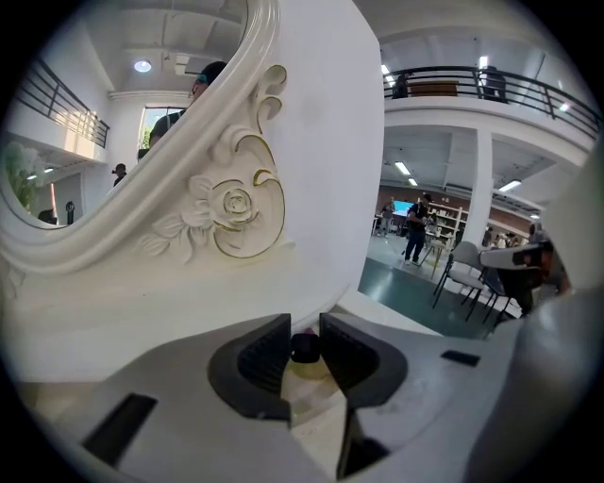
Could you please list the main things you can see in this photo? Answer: Mirror, carved white frame, gripper, chairs, people, balcony railing, shelves
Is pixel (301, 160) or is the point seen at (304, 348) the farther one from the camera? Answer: Pixel (301, 160) is further away.
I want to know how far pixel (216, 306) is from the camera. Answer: 137 millimeters.
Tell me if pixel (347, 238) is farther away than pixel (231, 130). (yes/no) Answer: yes
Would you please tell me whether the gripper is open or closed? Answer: Partly open, around a small dark-topped object
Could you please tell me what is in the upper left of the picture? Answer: It is a mirror with a curved, glossy white frame.
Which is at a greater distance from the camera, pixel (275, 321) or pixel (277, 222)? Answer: Pixel (277, 222) is deeper.
